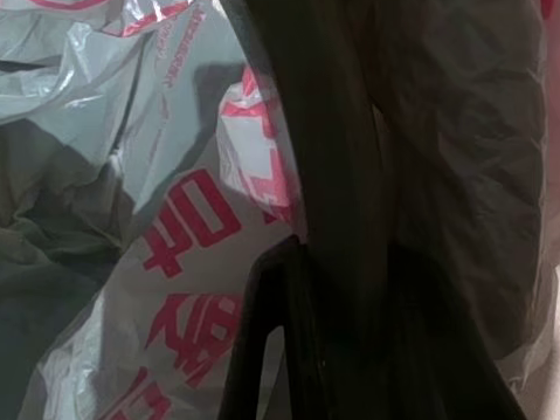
i need the depth for the point at 150,372
Give it in cm.
Answer: 14.1 centimetres
Where along the depth axis is the point at 312,190, counting from the camera? Give it in cm.
Answer: 10.8 centimetres
Depth estimate for the point at 333,212, please. Give it in cm.
Answer: 10.8 centimetres
distance from camera to the point at 371,264? Give it in cm.
Answer: 11.1 centimetres
Measure the straight-line distance from the point at 312,190 to the point at 371,264. Give it in cm.
Answer: 1.4 centimetres
depth of the point at 330,125
Give it in cm.
Answer: 10.6 centimetres
How far apart, point to point, are the point at 292,326 and the point at 330,125? Give it in cm.
Answer: 2.8 centimetres
How far is the point at 150,372 located from the point at 491,91? Give it in cm.
Answer: 7.9 centimetres
